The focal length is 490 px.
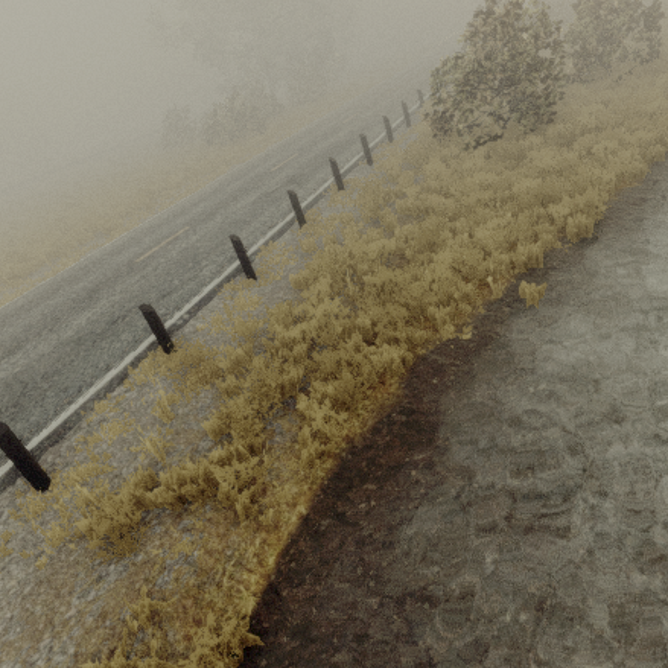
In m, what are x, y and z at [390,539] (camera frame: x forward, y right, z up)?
(4.60, 0.53, -1.84)

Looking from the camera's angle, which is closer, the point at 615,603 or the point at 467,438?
the point at 615,603

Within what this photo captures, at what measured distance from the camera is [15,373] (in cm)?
912

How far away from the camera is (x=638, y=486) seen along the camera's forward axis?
4274 mm

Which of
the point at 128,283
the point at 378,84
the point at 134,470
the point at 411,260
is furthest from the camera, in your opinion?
the point at 378,84

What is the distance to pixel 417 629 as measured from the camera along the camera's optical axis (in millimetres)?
3933

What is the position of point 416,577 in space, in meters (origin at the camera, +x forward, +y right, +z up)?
(4.25, 0.70, -2.01)

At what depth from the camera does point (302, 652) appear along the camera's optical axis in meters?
4.07

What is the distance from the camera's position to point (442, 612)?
13.0ft

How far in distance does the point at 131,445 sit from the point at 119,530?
55.6 inches

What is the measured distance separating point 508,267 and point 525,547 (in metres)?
4.71

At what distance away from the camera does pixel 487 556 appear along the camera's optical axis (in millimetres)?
4207

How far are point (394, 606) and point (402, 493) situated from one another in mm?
1051

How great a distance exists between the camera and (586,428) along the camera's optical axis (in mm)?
4927

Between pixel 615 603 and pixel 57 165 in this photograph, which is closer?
pixel 615 603

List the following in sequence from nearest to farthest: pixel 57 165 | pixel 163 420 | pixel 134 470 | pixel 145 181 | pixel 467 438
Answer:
pixel 467 438
pixel 134 470
pixel 163 420
pixel 145 181
pixel 57 165

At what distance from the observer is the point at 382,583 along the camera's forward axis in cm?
430

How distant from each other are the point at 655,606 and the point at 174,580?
12.9ft

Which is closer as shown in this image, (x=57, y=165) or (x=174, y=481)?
(x=174, y=481)

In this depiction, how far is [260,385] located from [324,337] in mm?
1358

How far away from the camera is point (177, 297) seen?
1014 centimetres

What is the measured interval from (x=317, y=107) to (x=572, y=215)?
2983 centimetres
